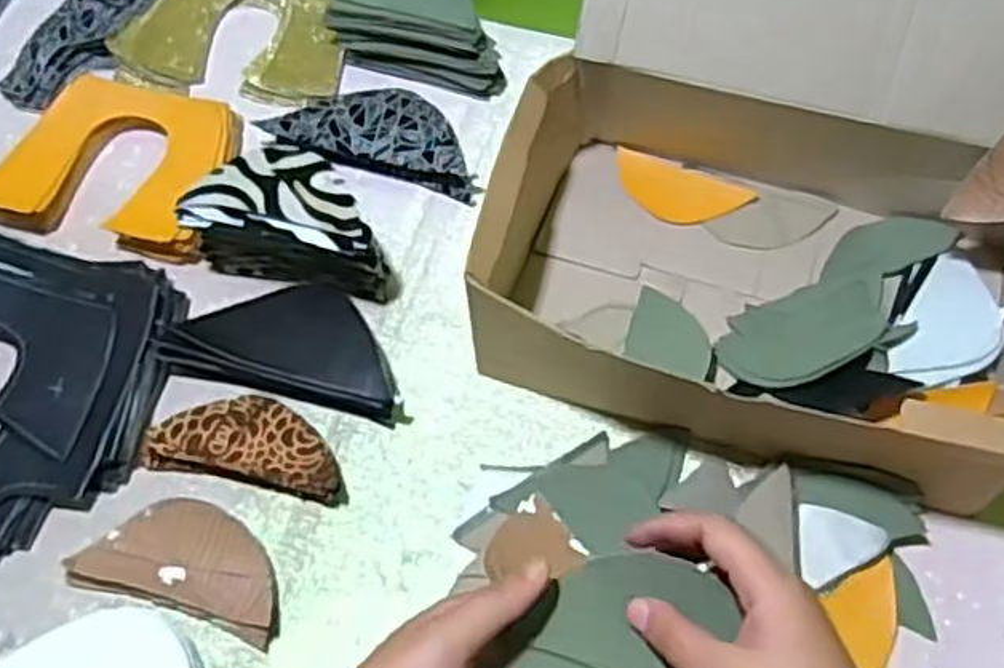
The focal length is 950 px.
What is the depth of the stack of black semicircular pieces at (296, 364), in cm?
59.1
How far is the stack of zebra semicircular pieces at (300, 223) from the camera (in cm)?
60.6
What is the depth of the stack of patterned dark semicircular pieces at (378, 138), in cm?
69.0
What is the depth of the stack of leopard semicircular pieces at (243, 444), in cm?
56.1
